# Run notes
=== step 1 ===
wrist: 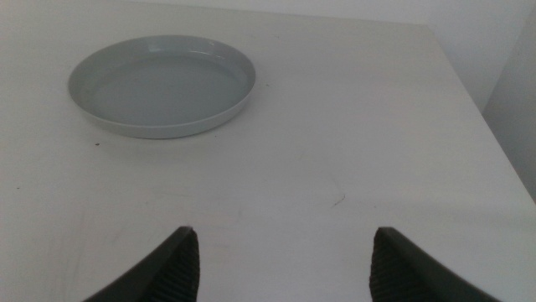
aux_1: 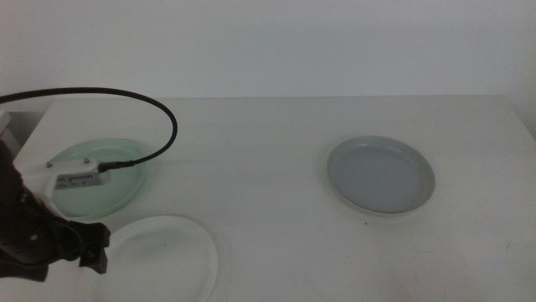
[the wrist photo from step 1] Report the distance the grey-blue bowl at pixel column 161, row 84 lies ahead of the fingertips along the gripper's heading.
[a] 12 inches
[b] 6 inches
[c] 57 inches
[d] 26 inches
[a] 12 inches
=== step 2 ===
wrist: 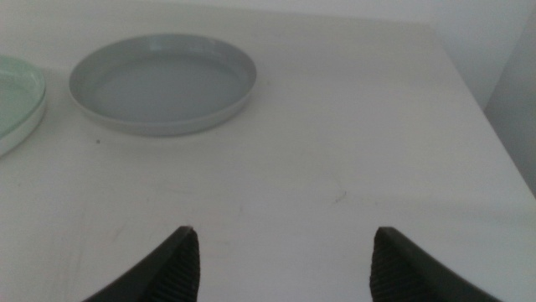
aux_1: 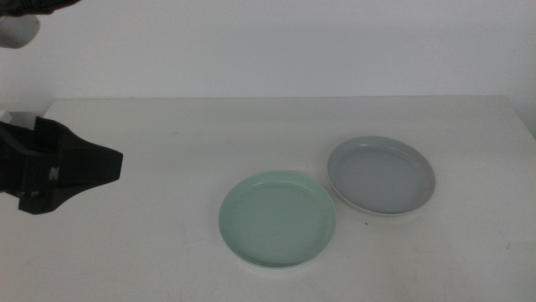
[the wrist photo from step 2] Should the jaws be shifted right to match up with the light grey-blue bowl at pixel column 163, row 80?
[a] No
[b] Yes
[a] No
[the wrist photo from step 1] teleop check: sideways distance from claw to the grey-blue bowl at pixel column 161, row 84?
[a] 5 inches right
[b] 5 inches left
[b] 5 inches left
